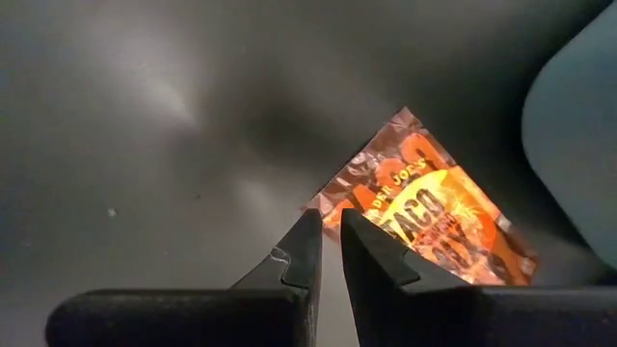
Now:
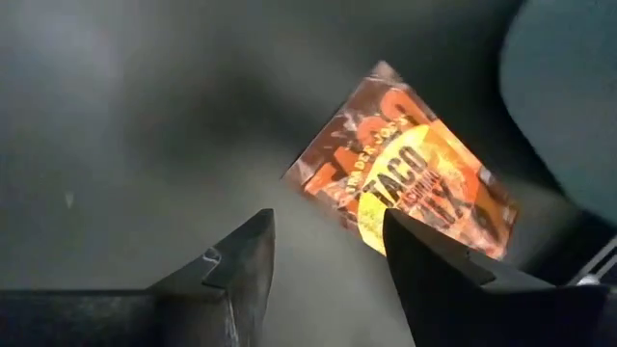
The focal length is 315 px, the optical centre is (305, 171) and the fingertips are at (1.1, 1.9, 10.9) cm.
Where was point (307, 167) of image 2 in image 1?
[326, 201]
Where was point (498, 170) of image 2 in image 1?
[520, 220]
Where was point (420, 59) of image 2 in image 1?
[441, 106]
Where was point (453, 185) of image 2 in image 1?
[469, 230]
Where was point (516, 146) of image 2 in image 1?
[540, 199]
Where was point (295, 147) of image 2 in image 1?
[316, 181]
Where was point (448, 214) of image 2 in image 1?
[463, 259]
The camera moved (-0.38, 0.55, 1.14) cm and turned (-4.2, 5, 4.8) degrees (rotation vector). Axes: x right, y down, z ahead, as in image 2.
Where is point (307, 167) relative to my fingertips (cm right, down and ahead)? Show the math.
Same point in image 1: (326, 201)
Lens distortion: small
With the camera's turn undone = (326, 201) rotated by (4.2, -5, -4.8) degrees = (300, 177)
Parallax in y = 177 − 167 = 10 px
Pixels from centre = 177 − 171 = 6 px
Depth = (focal length × move down − pixels from centre × move ahead) ÷ parallax = (315 × 0.55 − 6 × 1.14) ÷ 10 = (173.25 − 6.84) ÷ 10 = 166.41 ÷ 10 = 16.6 cm
Right of the camera = (x − centre x) × depth ÷ focal length = (307 − 305) × 16.6 ÷ 315 = 0.1 cm
Down from the camera = (y − centre y) × depth ÷ focal length = (167 − 171) × 16.6 ÷ 315 = -0.2 cm
Offset = (right, down, depth) − fingertips = (0.1, -0.2, 16.6) − (1.1, 1.9, 10.9) = (-1.0, -2.1, 5.7) cm
Between the fingers? no
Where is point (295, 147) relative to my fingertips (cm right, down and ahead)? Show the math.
Same point in image 1: (316, 181)
Lens distortion: small, but the point shifts too little to triangulate reliably
Depth by eye ≈ 17.2 cm
Right of the camera = (x − centre x) × depth ÷ focal length = (295 − 305) × 17.2 ÷ 315 = -0.5 cm
Down from the camera = (y − centre y) × depth ÷ focal length = (147 − 171) × 17.2 ÷ 315 = -1.3 cm
Offset = (right, down, depth) − fingertips = (-0.5, -1.3, 17.2) − (1.1, 1.9, 10.9) = (-1.6, -3.2, 6.3) cm
Between the fingers? no
